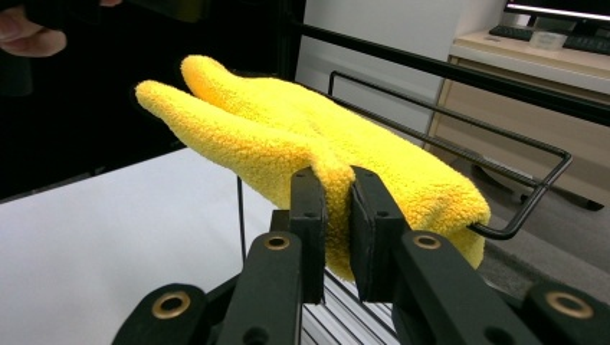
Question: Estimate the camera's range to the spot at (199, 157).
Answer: 631 mm

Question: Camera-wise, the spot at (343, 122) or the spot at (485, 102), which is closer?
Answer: The spot at (343, 122)

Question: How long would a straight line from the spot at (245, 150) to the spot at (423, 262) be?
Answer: 73 mm

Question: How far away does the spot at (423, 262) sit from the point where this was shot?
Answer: 60 mm

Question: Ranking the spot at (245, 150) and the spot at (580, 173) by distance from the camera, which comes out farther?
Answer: The spot at (580, 173)

